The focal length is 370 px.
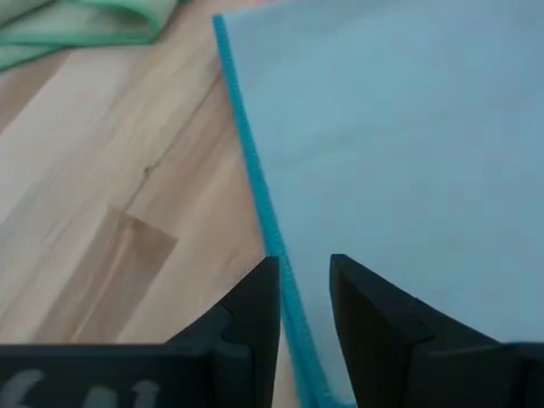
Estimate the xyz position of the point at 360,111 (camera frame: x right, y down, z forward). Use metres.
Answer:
(0.042, -0.044, 0.175)

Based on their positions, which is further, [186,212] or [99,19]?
[99,19]

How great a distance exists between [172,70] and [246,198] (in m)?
0.094

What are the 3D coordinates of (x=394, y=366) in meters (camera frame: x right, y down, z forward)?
(0.021, 0.028, 0.062)

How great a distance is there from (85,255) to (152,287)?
37 mm

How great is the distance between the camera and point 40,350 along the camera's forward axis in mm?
35

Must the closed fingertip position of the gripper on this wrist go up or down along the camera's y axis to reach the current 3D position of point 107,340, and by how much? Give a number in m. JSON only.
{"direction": "down", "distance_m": 0.034}

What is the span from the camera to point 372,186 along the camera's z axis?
0.158 metres

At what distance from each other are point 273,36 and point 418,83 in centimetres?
8.3

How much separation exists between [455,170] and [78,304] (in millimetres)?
169

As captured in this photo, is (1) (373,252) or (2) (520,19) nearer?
(1) (373,252)

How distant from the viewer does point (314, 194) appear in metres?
0.160

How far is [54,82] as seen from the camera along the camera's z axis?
0.214m

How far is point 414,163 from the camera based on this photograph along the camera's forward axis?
16.0cm

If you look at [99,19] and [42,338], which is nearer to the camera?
[42,338]

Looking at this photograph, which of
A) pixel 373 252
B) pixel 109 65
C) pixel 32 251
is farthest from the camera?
pixel 109 65

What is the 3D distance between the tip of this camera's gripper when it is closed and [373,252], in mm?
48

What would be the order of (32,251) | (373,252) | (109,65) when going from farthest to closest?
(109,65) > (32,251) > (373,252)

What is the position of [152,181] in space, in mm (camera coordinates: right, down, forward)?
(-57, -10, 174)

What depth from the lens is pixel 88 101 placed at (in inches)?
8.00

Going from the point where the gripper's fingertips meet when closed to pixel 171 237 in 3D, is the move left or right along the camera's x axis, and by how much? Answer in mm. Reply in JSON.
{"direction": "left", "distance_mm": 53}

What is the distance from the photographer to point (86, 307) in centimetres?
15.1

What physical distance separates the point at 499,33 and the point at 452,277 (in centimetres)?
13.0

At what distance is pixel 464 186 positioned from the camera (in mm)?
152

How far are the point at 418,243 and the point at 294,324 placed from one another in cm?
5.8

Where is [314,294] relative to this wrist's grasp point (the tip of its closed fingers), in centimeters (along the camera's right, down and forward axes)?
(0.7, 1.5, 3.2)

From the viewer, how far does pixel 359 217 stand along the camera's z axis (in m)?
0.153
